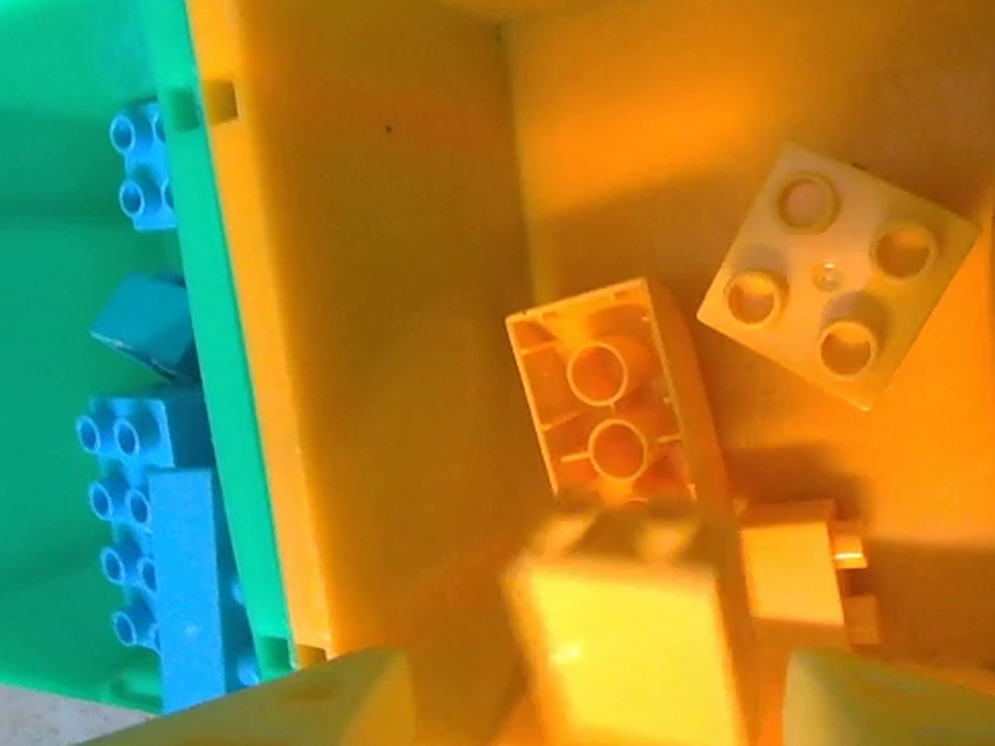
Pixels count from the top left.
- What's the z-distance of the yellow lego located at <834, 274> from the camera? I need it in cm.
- roughly 12.0 centimetres
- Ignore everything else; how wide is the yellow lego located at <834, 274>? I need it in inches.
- roughly 1.2 inches
